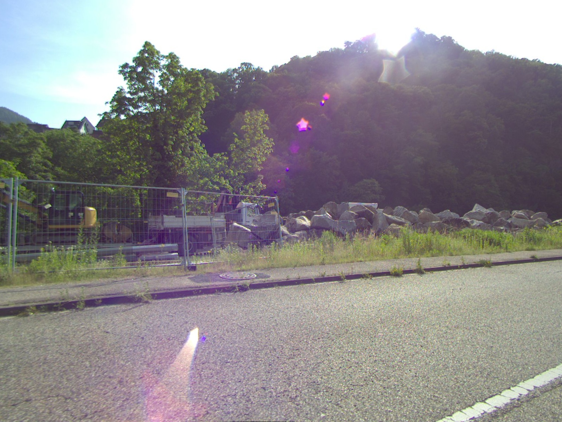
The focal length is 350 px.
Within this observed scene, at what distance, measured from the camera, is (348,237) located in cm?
1276

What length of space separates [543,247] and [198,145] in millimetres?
23854

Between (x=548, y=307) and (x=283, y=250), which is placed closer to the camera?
(x=548, y=307)

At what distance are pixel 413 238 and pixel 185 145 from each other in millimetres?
18142

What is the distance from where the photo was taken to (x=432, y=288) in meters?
7.12

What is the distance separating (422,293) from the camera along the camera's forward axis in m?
6.61

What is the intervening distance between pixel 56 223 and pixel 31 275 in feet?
36.8

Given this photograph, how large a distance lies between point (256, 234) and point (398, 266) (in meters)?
6.41

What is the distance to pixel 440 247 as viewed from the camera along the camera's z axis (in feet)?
43.3

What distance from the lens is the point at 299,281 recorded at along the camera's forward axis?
713 cm

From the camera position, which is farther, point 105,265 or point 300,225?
point 300,225

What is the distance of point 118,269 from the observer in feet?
24.2

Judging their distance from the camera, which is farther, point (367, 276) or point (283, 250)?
point (283, 250)

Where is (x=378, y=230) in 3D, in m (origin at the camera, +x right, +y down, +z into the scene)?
(4.36, 0.86, 15.86)

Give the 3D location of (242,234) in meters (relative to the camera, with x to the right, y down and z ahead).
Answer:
(-1.52, 0.90, 13.58)

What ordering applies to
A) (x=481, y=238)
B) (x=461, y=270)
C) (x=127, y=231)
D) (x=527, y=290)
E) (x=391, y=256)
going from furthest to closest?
(x=127, y=231), (x=481, y=238), (x=391, y=256), (x=461, y=270), (x=527, y=290)

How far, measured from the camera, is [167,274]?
715 cm

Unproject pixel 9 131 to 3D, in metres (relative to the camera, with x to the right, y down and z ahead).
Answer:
(-42.92, -12.02, 52.31)

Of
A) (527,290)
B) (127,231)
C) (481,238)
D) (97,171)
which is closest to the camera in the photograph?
(527,290)

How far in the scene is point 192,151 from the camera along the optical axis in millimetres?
27249

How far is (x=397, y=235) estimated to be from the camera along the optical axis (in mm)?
14103

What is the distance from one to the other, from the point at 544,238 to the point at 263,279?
54.6 ft

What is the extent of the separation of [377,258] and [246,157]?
2093 cm
